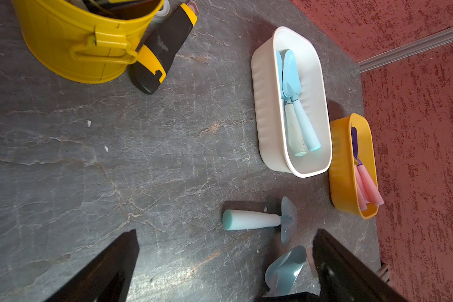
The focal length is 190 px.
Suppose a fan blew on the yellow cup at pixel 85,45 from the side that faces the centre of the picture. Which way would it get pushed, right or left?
left
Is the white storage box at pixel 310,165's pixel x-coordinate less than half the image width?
no
